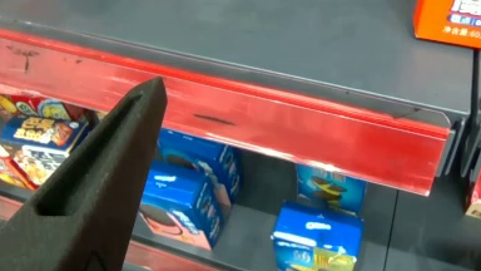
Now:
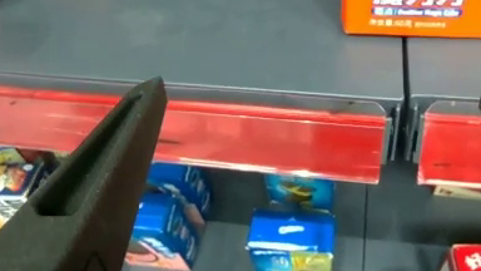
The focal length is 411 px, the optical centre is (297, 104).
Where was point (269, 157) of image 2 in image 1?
[315, 150]
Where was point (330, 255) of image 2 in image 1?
[353, 258]
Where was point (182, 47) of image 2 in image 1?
[247, 29]
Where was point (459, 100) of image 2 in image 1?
out of view
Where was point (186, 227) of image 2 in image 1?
[213, 206]
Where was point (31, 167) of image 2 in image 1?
[77, 125]
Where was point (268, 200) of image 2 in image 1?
[296, 193]
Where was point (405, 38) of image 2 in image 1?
[477, 50]
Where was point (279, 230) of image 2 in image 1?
[307, 225]
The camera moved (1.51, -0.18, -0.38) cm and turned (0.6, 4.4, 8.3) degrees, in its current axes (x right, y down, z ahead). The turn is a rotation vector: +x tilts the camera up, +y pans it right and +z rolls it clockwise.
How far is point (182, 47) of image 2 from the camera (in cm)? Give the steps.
Match in image 1: (247, 29)
Lens distortion: small
With the camera's turn undone = (247, 29) rotated by (-0.6, -4.4, -8.3) degrees = (205, 43)
Disparity in x = 205 - 182 = 23 px
Pixels from centre = 205 - 297 = -92 px
Depth = (focal length · move right - pixels from centre · move ahead) / disparity = (411 · 1.51 - (-92) · (-0.38)) / 23 = (620.61 - 34.96) / 23 = 585.65 / 23 = 25.5 cm
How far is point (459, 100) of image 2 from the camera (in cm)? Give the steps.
Match in image 1: out of view, so can't triangulate
Estimated depth ≈ 20.9 cm
